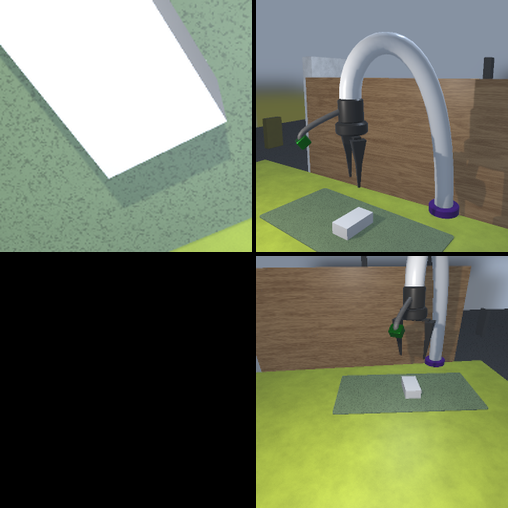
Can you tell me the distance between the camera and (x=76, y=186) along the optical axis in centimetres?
30.2

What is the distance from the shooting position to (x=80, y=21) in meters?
0.222

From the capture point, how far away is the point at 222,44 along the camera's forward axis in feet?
0.859

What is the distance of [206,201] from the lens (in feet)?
1.010

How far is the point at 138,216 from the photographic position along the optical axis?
0.313m

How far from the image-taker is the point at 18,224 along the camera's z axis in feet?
1.034

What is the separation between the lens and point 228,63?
26.7cm
